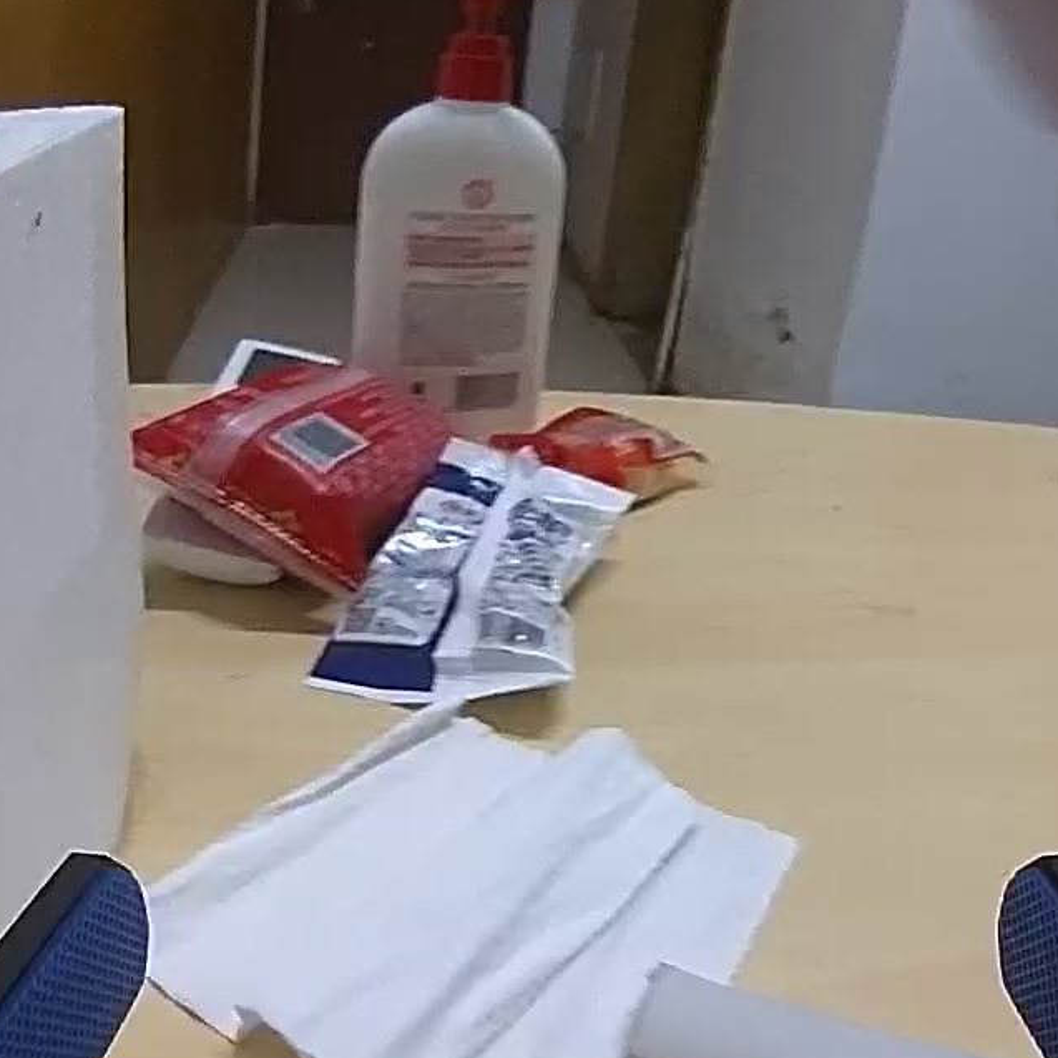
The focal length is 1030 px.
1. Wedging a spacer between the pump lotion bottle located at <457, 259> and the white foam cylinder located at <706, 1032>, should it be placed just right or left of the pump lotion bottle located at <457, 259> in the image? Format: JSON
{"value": "right"}
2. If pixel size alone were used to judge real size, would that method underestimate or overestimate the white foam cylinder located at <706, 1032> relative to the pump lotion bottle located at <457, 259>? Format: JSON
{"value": "overestimate"}
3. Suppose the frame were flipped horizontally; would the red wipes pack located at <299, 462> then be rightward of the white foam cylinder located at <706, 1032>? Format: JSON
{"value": "yes"}
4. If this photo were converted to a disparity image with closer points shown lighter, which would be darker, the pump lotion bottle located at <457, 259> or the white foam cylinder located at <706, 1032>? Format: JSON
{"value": "the pump lotion bottle"}
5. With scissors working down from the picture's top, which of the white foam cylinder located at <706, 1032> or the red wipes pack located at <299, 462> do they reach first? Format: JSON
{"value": "the red wipes pack"}
